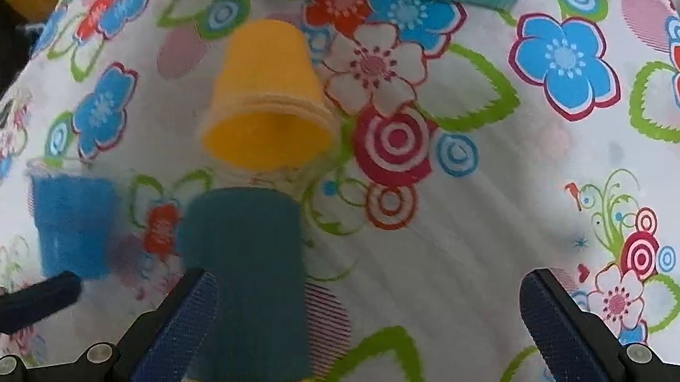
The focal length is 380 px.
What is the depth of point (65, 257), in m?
0.19
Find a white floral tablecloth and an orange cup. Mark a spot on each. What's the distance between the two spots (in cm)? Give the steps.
White floral tablecloth: at (494, 238), depth ≈ 20.1 cm
Orange cup: at (267, 101), depth ≈ 16.8 cm
Offset across the image ≈ 13.5 cm
Depth offset = 20.1 - 16.8 = 3.3 cm
Total distance = √(offset across the image² + depth offset²) = √(13.5² + 3.3²) = 13.9 cm
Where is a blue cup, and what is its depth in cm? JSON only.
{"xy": [71, 224], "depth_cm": 19.3}
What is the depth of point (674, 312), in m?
0.17
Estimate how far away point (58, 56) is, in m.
0.32
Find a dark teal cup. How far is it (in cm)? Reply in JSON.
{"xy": [244, 281], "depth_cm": 16.7}
